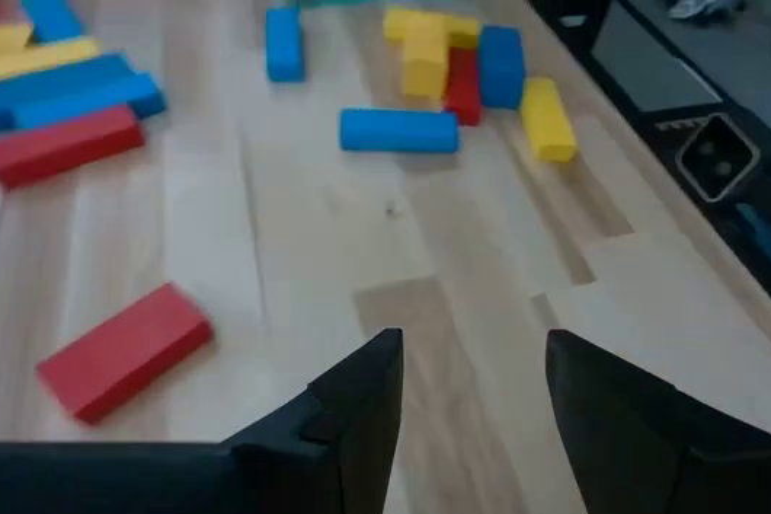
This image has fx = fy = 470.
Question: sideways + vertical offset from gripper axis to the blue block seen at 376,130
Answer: Left 0.047 meters, up 0.035 meters

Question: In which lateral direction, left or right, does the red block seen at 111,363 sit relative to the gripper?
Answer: Left

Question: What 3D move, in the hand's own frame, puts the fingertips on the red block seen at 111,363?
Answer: Left 0.143 meters, down 0.048 meters, forward 0.070 meters

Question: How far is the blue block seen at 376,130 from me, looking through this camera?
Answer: ~0.294 meters

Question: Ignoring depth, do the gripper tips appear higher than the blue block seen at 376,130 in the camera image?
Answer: No

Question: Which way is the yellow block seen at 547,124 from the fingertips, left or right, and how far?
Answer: Right 0.066 meters

